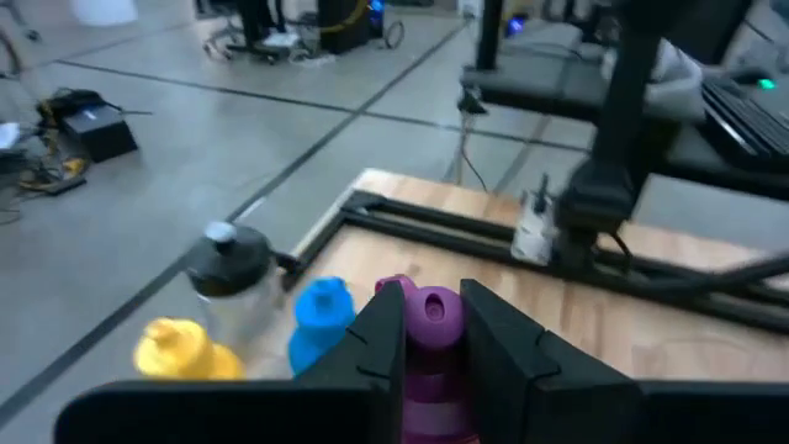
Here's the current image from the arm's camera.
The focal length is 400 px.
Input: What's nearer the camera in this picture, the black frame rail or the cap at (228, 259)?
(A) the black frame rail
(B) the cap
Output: (B) the cap
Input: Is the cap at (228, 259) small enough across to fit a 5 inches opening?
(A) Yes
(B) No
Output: (A) Yes
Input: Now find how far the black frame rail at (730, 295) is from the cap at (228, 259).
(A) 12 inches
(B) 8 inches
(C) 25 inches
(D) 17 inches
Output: (C) 25 inches
